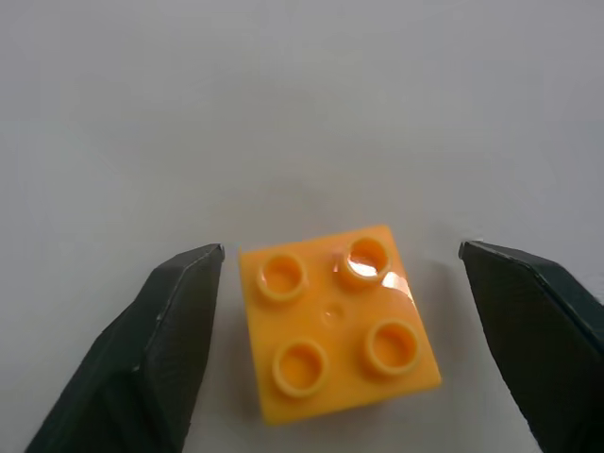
> does the point at (465, 307) sit closer to the lens than the orange-yellow cube at (335, 326) does
[A] Yes
[B] No
[B]
> How far away from the viewer does the point at (377, 338) sit?
[A] 0.077 m
[B] 0.047 m
[A]
> Find the distance between the point at (204, 259) and the camera.
[A] 0.144 m
[B] 0.084 m
[C] 0.049 m
[B]
> How far is the orange-yellow cube at (335, 326) located from the point at (186, 269)?
[A] 0.033 m
[B] 0.019 m
[A]
> Please compute the straight-line distance between the point at (334, 284) and the point at (465, 307).
[A] 0.023 m
[B] 0.043 m
[B]
> Calculate the distance from the point at (377, 338) to the point at (308, 286).
[A] 0.018 m
[B] 0.033 m
[A]
> Please tell me the depth of the point at (520, 280) as seen from the camera.
[A] 0.268 m
[B] 0.038 m
[C] 0.073 m
[D] 0.140 m
[C]
> The point at (308, 286) — depth?
[A] 0.048 m
[B] 0.082 m
[B]
